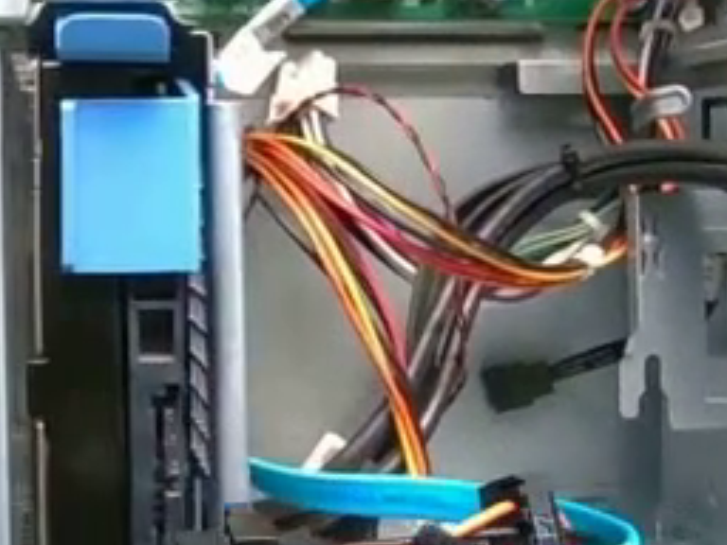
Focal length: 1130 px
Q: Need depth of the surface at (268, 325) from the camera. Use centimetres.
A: Somewhere near 33.0 centimetres.
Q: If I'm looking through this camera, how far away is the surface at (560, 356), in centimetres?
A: 35.2 centimetres from the camera.
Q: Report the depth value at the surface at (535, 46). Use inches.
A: Somewhere near 13.4 inches.
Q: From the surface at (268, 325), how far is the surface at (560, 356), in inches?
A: Estimated: 3.5 inches.
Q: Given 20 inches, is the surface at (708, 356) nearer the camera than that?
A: yes
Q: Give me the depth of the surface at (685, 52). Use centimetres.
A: That's 31.6 centimetres.
